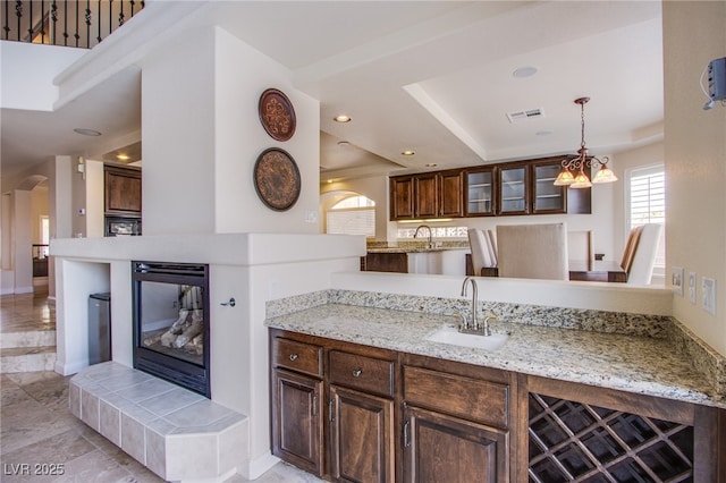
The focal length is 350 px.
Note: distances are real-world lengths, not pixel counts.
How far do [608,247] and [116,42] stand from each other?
6474 mm

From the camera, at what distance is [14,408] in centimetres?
282

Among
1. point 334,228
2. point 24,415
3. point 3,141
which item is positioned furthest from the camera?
point 334,228

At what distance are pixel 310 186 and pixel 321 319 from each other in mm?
1267

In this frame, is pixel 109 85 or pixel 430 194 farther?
pixel 430 194

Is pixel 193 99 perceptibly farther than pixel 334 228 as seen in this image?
No

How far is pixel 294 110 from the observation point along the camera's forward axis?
9.09 feet

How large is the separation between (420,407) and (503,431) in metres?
0.35

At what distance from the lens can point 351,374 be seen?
5.73 ft

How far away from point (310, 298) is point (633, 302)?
181 centimetres

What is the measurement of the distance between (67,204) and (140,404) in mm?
4659

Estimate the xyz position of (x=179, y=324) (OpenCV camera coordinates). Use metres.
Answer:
(-1.32, 0.60, 2.51)

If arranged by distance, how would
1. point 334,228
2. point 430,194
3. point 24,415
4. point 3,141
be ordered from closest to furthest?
point 24,415, point 3,141, point 430,194, point 334,228

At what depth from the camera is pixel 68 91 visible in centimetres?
325

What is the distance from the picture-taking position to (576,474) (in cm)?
132

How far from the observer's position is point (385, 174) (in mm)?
6797

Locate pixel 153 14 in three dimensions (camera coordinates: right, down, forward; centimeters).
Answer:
(-138, -149, 229)

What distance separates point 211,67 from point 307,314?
168cm

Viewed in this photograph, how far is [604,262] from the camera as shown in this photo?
416 centimetres

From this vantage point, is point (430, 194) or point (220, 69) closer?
point (220, 69)

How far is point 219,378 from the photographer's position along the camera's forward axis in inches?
83.3

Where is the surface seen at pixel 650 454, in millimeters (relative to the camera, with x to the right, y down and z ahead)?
(1048, 775, 1271)

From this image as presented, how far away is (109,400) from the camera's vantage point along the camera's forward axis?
85.4 inches
